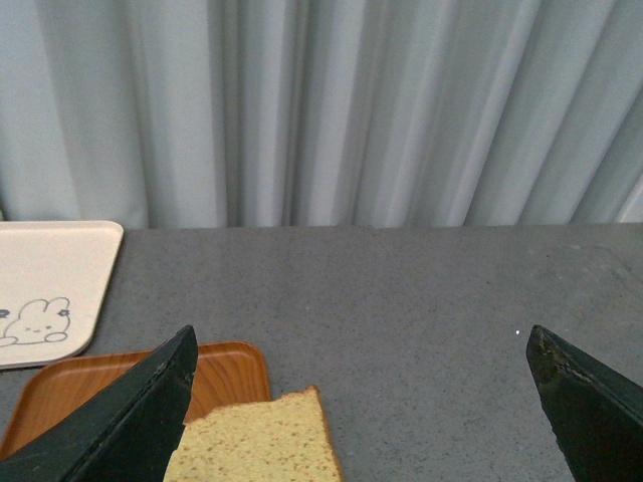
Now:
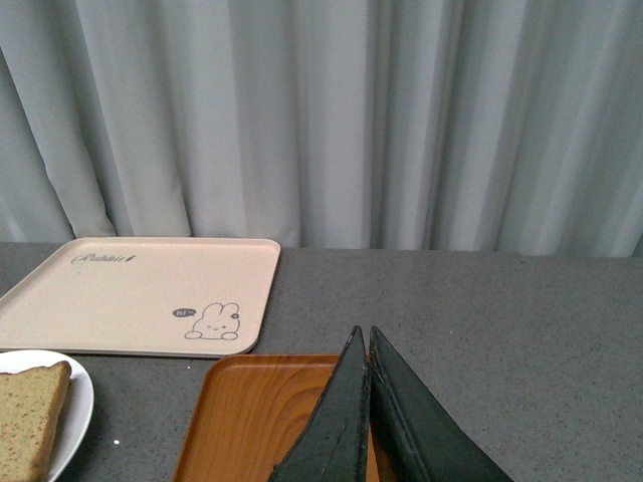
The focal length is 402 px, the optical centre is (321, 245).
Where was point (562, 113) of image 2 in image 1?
[403, 93]
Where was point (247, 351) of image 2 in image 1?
[79, 353]
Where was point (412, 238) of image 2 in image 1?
[271, 213]
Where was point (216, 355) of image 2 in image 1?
[37, 363]
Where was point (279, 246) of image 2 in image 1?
[122, 228]
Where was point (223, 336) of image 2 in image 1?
[47, 339]
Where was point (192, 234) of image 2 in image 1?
[5, 218]
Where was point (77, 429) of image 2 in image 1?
out of view
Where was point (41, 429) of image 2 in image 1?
out of view
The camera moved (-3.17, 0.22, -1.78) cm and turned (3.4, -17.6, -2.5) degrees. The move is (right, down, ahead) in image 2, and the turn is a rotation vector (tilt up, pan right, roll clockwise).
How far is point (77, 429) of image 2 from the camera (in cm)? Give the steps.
In image 1: out of view, so can't triangulate
Estimated depth ≈ 35.4 cm
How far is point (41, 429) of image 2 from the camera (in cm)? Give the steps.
In image 1: out of view, so can't triangulate
Estimated depth ≈ 33.0 cm
